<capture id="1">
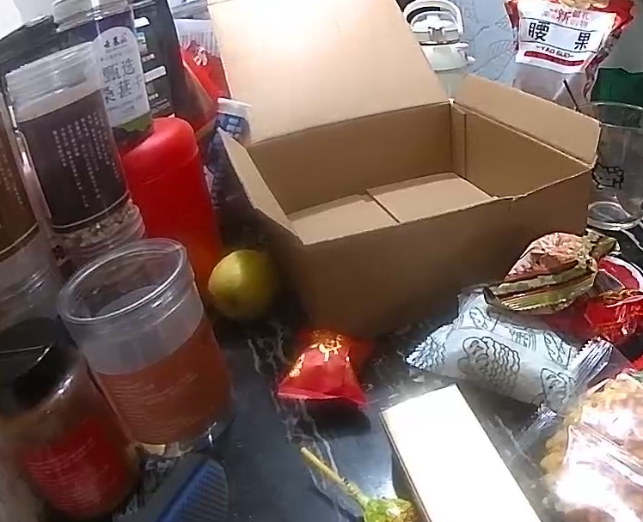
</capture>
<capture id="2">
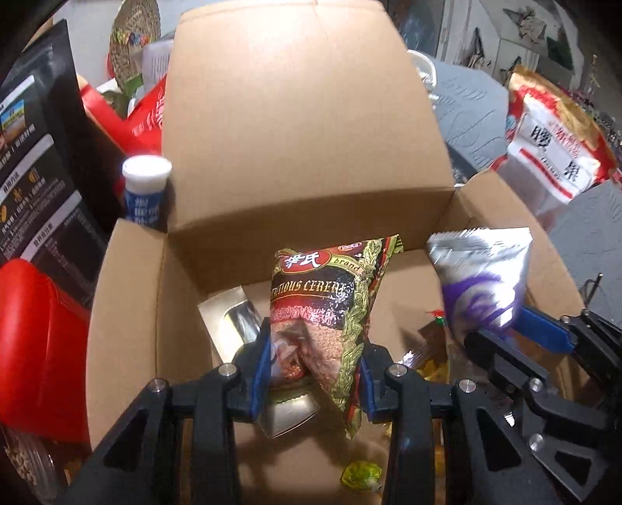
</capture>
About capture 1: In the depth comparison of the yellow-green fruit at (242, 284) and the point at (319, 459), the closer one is the point at (319, 459).
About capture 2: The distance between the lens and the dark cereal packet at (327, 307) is 9.0 cm.
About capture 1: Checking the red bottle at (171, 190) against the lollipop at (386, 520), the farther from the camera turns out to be the red bottle.
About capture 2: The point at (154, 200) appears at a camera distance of 12.0 cm.
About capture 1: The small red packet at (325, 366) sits 31.5 cm from the camera.
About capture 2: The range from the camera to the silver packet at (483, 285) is 9.7 cm.
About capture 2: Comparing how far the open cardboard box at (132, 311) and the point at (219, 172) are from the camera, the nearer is the open cardboard box at (132, 311).
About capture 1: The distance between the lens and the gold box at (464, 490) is 21.3 cm.
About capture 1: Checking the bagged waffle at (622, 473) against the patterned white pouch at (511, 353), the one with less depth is the bagged waffle.
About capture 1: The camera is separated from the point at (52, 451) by 24.7 cm.
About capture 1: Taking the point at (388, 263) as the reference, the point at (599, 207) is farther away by 9.2 cm.
